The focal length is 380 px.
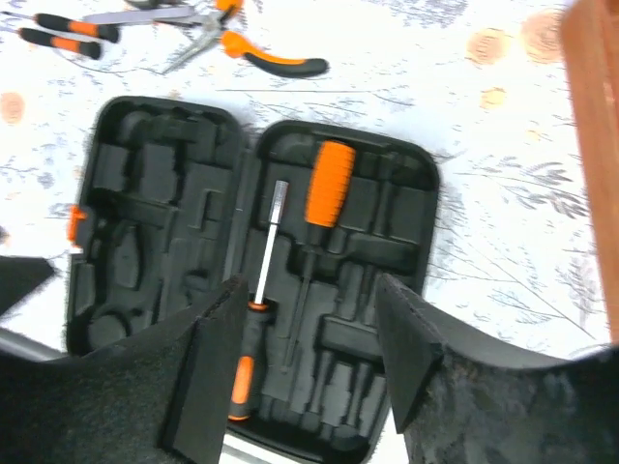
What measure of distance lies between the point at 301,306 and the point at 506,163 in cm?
18.7

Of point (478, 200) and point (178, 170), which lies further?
point (178, 170)

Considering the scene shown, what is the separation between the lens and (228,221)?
304 mm

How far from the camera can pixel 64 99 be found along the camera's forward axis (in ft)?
1.222

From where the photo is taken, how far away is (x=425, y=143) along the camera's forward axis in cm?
29.0

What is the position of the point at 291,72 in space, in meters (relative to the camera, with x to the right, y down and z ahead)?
(-0.017, -0.130, 0.300)

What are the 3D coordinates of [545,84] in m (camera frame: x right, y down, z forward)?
(0.166, -0.109, 0.268)

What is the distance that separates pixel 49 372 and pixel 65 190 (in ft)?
1.328

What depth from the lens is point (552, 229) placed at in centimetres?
27.1

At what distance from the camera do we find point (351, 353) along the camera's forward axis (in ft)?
0.948

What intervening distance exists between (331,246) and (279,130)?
9.8 cm

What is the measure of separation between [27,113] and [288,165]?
0.969 ft

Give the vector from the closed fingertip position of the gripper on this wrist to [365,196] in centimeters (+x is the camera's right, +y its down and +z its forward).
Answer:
(3.9, -4.8, 13.0)

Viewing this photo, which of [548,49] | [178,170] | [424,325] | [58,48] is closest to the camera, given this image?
[424,325]

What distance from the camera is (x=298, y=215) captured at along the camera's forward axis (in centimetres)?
30.0

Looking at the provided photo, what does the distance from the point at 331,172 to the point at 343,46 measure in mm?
109

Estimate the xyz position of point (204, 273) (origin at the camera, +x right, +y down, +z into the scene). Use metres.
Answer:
(-0.094, 0.032, 0.330)

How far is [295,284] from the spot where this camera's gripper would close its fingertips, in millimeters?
148

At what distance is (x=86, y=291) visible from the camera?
13.54 inches

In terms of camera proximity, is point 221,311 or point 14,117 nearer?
point 221,311

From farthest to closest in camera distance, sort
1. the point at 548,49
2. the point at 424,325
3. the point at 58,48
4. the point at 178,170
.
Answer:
the point at 58,48
the point at 178,170
the point at 548,49
the point at 424,325

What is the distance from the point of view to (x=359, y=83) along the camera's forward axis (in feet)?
0.985

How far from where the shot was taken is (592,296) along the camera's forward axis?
26.6cm

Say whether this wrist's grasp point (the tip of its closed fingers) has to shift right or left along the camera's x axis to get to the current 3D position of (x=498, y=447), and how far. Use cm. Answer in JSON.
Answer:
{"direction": "right", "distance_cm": 2.9}

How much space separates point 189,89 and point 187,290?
179 mm

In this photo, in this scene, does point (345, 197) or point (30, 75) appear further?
point (30, 75)

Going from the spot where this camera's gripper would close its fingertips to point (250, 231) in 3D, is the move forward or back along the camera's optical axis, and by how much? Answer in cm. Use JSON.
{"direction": "forward", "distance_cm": 14.9}
